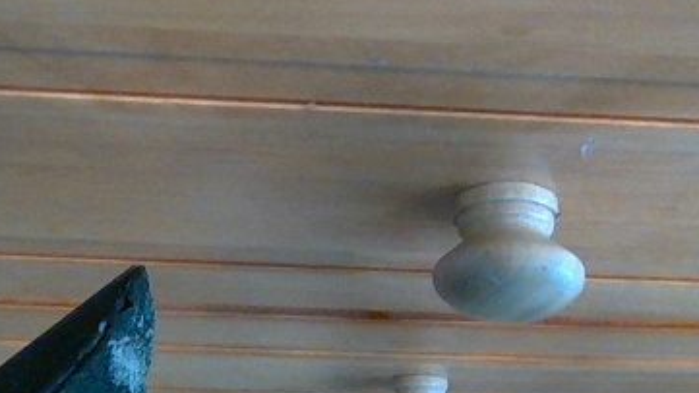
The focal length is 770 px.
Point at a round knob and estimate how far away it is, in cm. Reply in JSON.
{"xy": [506, 273], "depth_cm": 11.8}
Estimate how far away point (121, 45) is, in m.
0.091
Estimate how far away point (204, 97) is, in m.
0.102
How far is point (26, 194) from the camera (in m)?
0.130
